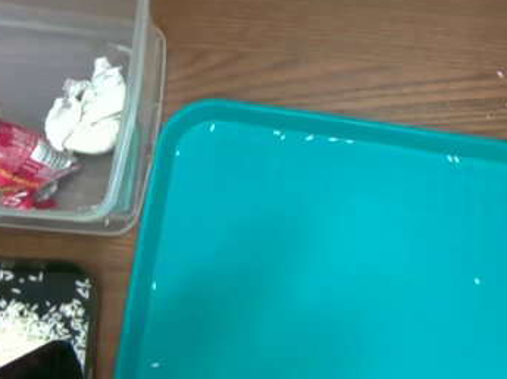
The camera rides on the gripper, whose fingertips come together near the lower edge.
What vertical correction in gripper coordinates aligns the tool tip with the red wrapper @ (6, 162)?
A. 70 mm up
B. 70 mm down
B
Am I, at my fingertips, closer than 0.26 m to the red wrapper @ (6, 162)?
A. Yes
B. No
B
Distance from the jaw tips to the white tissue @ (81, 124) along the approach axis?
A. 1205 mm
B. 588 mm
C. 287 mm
C
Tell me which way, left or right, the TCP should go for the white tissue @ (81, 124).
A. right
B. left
B
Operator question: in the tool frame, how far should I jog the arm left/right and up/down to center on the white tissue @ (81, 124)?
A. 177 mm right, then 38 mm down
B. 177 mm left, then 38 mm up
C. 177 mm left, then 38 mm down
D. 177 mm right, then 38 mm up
C
